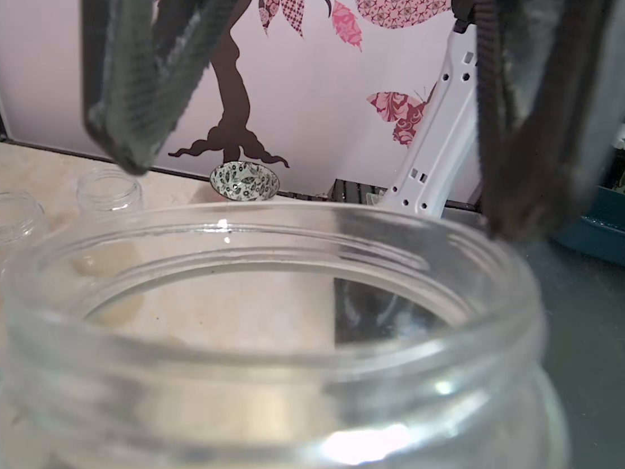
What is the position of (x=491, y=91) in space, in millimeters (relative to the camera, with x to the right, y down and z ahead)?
(38, -29, 89)

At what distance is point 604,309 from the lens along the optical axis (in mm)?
675

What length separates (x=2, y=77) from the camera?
2.219 ft

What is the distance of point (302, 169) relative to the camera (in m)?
0.793

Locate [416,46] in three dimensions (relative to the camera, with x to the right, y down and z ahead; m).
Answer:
(0.166, -0.290, 0.656)

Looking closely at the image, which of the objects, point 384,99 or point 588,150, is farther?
point 384,99

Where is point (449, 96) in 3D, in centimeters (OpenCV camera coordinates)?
(11.9, -11.5, 35.9)

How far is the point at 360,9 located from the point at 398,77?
0.126 meters

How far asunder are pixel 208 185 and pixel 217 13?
24.76 inches

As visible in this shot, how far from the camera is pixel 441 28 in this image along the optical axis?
0.641 metres

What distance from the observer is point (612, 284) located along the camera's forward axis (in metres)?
0.731

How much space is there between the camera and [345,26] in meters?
0.636

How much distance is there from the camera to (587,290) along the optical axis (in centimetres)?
70.3

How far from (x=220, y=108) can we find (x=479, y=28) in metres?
0.682

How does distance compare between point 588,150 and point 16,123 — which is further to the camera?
point 16,123

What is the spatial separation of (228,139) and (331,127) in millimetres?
207

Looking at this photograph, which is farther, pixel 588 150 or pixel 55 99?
pixel 55 99

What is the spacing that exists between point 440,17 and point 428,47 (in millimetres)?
43

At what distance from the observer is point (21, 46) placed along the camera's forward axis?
64.5 cm

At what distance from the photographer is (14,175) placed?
58.6 centimetres

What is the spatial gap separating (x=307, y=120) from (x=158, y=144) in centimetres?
68.4
